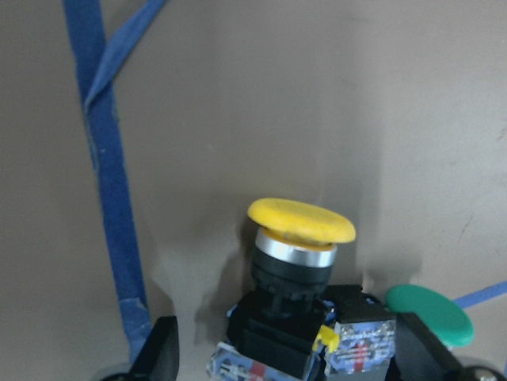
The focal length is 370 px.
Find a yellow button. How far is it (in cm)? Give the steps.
Pixel: (296, 221)
Endpoints: (248, 211), (355, 235)
Apparent size = √((355 - 248)² + (235 - 211)²) = 110 px
Physical size ≈ 3.8 cm
Depth = focal length × physical size / apparent size = 370 × 3.8 / 110 = 12.8 cm
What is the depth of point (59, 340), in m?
0.133
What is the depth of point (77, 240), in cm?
12.5
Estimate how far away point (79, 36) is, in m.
0.108
